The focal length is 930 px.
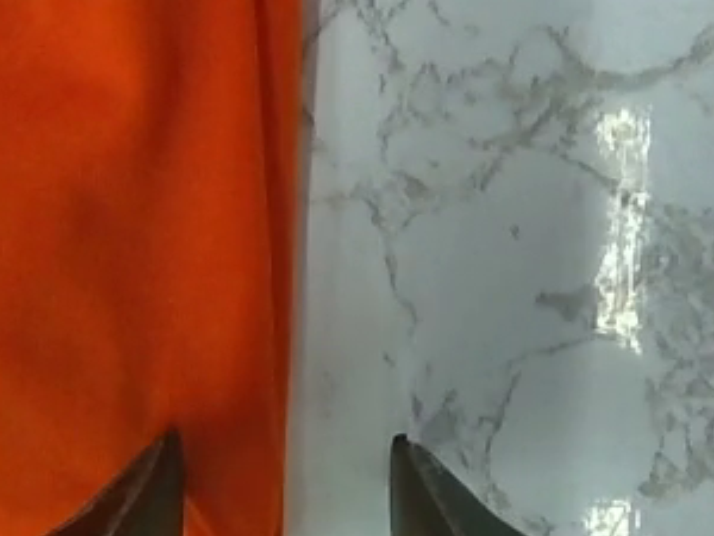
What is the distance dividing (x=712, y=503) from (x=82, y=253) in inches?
4.16

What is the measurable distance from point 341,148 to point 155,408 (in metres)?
0.051

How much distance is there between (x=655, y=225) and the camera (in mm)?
139

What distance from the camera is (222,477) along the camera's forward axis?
15.0 cm

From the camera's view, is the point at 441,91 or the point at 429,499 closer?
the point at 429,499

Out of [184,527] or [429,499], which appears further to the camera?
[184,527]

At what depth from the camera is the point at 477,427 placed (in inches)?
5.87

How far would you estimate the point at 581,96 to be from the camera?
137 millimetres

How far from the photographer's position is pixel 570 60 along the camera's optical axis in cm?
13.6

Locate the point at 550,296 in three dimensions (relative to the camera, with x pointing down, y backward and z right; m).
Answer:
(0.005, -0.143, 0.029)

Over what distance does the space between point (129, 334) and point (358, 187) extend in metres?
0.042

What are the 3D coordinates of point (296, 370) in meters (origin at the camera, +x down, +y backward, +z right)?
(0.017, -0.151, -0.010)

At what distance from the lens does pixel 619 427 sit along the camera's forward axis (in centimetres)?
14.6

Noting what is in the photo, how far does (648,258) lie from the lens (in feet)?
0.461

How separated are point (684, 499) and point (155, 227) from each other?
9.3cm

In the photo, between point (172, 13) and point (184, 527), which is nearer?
point (172, 13)

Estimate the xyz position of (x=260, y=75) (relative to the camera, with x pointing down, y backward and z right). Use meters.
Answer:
(-0.028, -0.138, -0.014)

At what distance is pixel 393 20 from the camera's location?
13.8 centimetres

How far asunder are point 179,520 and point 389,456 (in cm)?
3.6

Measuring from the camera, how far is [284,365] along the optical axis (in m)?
0.148
